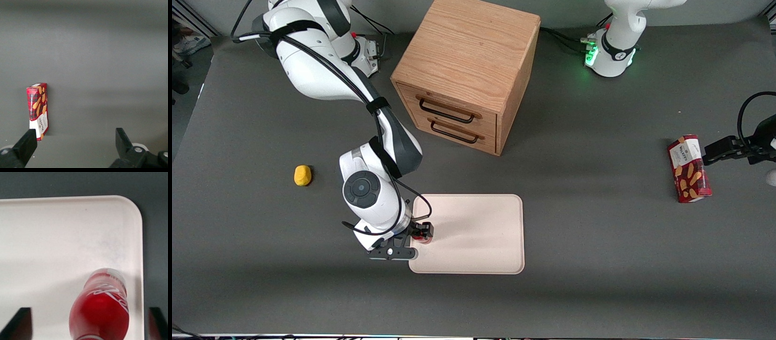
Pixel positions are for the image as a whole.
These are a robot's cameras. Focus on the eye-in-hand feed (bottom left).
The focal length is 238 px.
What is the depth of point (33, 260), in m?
0.32
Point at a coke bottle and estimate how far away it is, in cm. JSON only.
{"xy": [101, 322], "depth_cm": 17.1}
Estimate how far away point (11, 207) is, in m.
0.31
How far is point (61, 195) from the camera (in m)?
0.31
